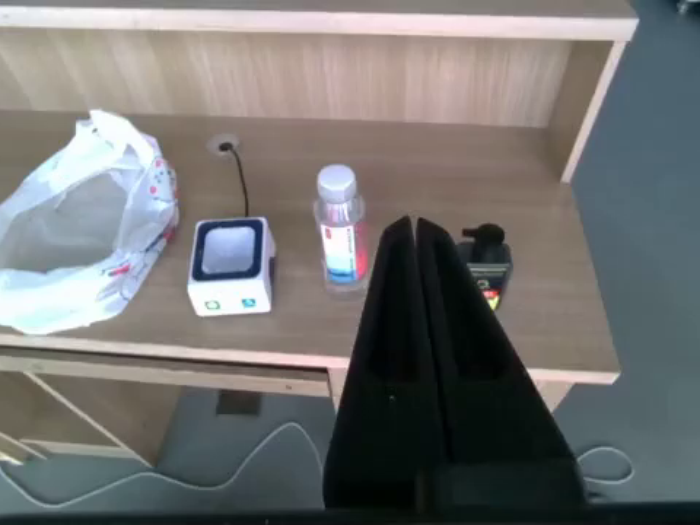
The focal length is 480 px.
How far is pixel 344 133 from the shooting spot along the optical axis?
834 millimetres

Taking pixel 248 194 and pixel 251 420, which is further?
pixel 251 420

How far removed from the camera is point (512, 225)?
70.0cm

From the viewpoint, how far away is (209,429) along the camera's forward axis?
1.18 metres

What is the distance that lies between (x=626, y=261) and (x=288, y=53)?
1399mm

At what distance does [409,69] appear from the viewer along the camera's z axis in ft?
2.47

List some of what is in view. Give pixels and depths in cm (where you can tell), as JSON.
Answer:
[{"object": "black pump bottle", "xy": [492, 273], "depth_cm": 54.8}, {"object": "clear water bottle", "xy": [339, 225]}, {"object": "white barcode scanner", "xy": [231, 267], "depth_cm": 59.8}, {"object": "open white plastic shopping bag", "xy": [53, 241], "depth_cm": 70.4}]

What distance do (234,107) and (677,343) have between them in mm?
1445

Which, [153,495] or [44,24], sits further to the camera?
[153,495]

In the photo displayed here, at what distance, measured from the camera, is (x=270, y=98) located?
824mm

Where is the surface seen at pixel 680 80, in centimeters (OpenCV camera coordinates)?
(157.2, -86.4, 217.4)

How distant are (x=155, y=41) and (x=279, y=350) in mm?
540

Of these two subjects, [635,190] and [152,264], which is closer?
[152,264]

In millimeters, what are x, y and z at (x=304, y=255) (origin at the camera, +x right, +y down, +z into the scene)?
(-63, -10, 680)

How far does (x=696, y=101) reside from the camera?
2085mm

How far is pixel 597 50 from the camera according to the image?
2.024 ft

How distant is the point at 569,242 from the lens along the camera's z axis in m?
0.68

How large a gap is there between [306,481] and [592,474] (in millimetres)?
747
